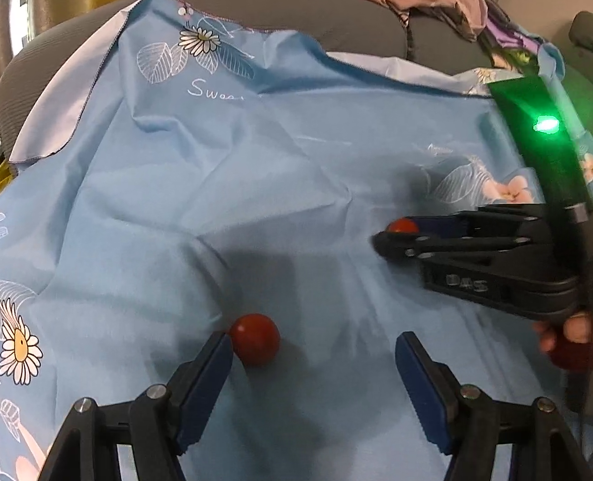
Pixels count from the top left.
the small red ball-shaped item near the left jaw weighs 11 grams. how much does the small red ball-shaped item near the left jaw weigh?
11 grams
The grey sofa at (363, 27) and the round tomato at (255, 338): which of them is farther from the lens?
The grey sofa
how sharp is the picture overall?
it's a bit soft, and the black device on the right is blurred.
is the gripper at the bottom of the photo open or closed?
it's open
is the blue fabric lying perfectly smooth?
no, it's wrinkled and its edge is folded over at the top left.
